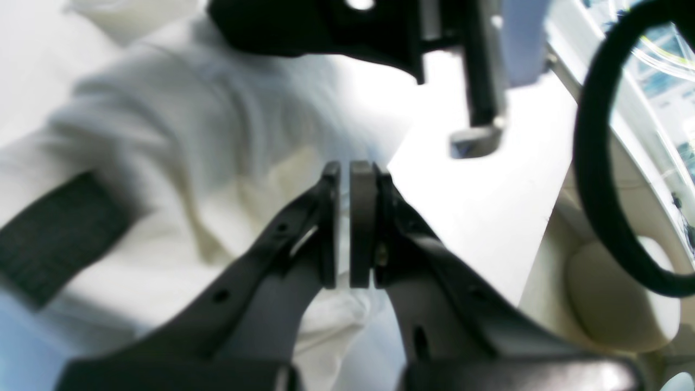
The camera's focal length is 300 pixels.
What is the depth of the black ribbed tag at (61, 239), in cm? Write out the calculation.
Real span ≈ 3.6 cm
Edges: (31, 204), (85, 266)
Span in pixels = √((85 - 31)² + (266 - 204)²) = 82 px
Distance = focal length · real span / span in pixels = 300 · 3.6 / 82 = 13.2 cm
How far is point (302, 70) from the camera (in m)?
0.214
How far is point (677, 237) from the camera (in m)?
1.097
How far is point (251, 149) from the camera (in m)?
0.183
